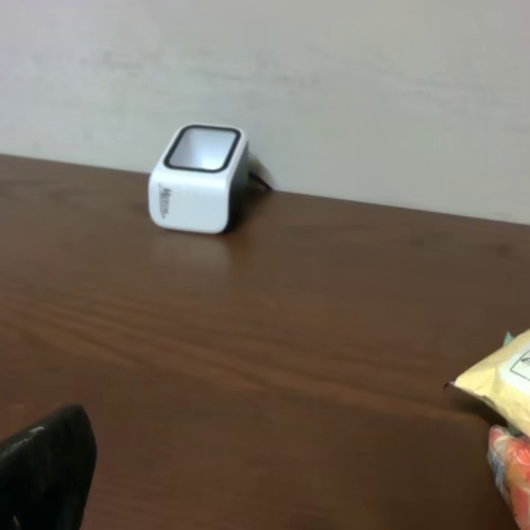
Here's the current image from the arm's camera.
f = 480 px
Query: How much space is there between your fingertips and the white barcode scanner? Tell me briefly.
Result: About 44.9 cm straight-line.
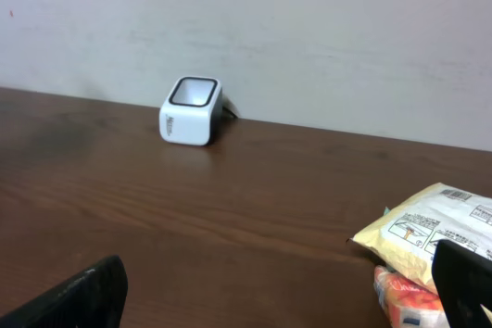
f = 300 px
Query: How much space is there between your fingertips and the white barcode scanner? Tell me briefly.
Result: About 43.9 cm straight-line.
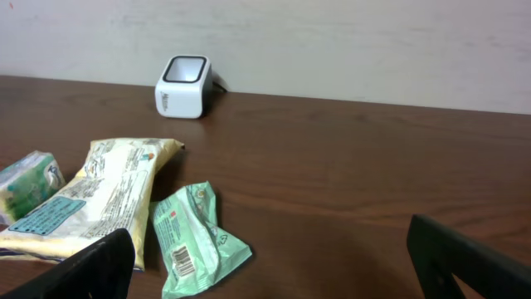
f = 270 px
Query: How much space is there between your fingertips and the barcode? Tell me briefly.
Result: About 15.9 cm straight-line.
